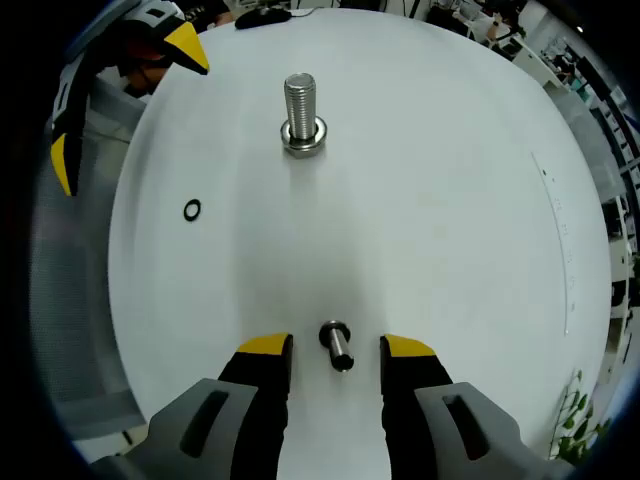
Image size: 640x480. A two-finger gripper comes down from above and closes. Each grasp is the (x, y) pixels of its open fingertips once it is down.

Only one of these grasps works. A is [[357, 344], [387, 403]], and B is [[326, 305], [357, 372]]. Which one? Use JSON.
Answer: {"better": "B", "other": "finger_hits_object"}

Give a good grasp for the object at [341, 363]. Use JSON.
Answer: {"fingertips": [[295, 351], [377, 333]]}

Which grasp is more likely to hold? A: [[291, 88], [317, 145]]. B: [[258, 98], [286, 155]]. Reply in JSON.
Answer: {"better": "A", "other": "slips"}

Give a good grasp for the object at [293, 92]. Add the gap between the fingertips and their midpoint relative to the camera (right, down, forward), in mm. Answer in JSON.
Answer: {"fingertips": [[272, 117], [331, 112]], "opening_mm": 41, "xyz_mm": [-18, -90, 126]}

